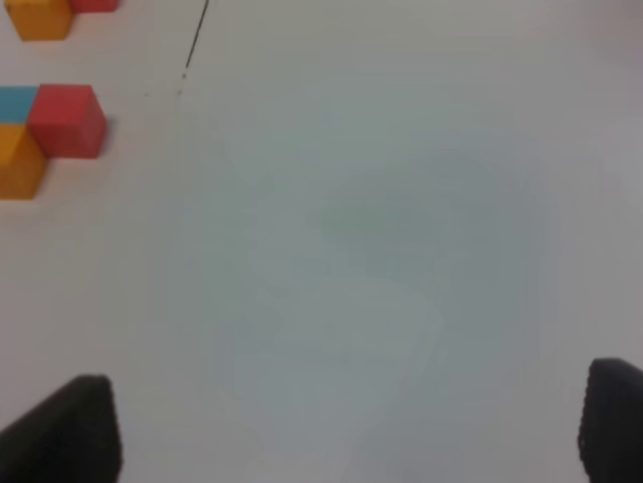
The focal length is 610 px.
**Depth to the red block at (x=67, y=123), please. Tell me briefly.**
Roughly 42.6 cm from the viewpoint.

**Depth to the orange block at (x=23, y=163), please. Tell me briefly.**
Roughly 42.3 cm from the viewpoint.

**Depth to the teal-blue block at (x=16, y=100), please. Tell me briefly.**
Roughly 43.6 cm from the viewpoint.

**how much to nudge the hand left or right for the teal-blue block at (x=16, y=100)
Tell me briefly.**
20.9 cm left, approximately.

